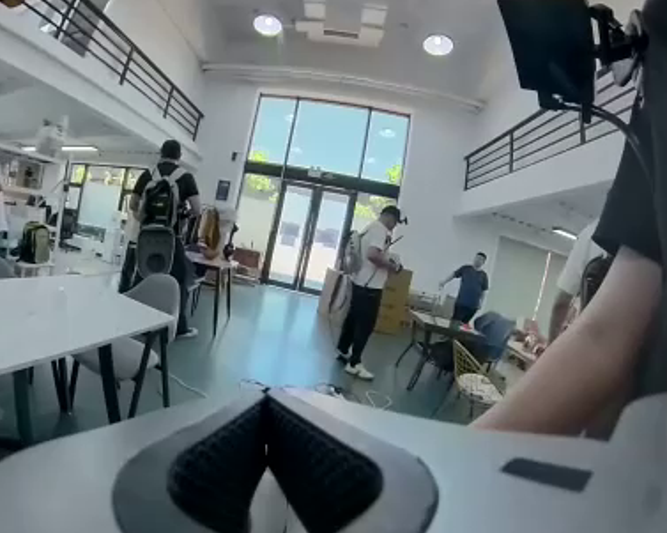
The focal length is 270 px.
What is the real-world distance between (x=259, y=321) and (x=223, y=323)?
512 millimetres

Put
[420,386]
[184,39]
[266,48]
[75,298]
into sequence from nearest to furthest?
1. [75,298]
2. [420,386]
3. [184,39]
4. [266,48]

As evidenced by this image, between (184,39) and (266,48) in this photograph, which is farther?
(266,48)

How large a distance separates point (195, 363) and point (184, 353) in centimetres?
17.7

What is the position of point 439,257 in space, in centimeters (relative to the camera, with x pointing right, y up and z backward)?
(201.9, 15.7, -518.0)

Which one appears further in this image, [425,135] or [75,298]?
[425,135]

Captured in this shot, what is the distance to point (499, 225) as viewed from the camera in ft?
16.773

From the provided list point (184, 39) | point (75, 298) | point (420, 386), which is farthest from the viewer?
point (184, 39)

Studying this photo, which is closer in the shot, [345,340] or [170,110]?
[345,340]

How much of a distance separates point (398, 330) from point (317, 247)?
2.189 meters

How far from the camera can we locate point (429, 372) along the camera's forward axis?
312.3 centimetres

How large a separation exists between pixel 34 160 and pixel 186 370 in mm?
2870

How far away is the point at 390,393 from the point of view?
2.399 meters

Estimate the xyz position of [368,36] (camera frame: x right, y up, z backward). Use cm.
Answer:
(82.8, 386.2, -381.0)

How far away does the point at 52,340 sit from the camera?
0.430 metres

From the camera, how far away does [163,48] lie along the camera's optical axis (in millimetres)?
3029

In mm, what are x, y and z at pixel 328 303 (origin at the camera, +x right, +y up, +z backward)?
(-75, -591, -4305)

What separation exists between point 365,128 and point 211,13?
3.707m

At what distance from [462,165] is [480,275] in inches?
88.52

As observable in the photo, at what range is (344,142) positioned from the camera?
5.209 meters

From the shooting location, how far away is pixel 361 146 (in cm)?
523.4

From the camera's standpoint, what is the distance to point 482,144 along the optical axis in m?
4.689

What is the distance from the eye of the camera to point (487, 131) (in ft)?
14.871
